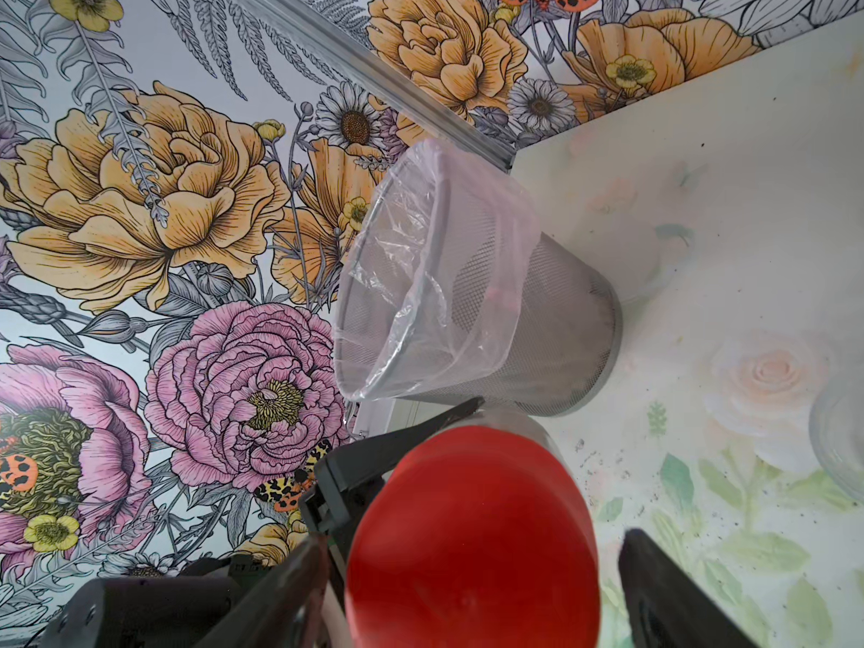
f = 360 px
**How far is the red lid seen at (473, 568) from the end of the gripper fingers?**
About 15 mm.

